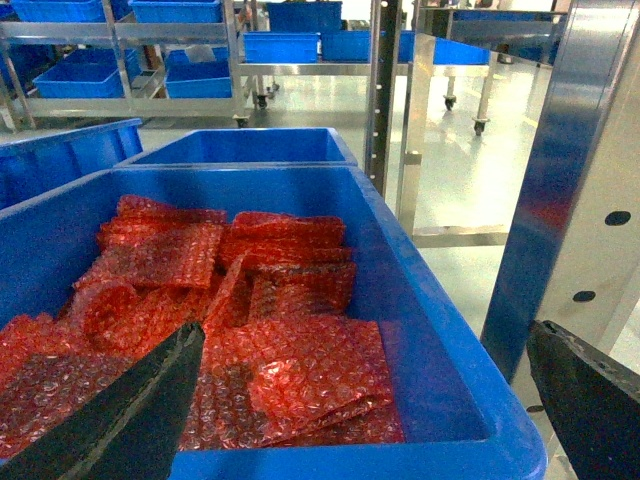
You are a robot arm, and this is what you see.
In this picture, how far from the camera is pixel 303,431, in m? It's 0.224 meters away.
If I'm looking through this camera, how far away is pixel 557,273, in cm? 21.8 centimeters.
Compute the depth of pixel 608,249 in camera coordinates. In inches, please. It's about 8.3 inches away.
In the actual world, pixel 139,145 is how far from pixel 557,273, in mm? Roughly 965 millimeters.
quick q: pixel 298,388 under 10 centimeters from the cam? No.
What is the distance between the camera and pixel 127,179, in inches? Somewhere near 20.8 inches.
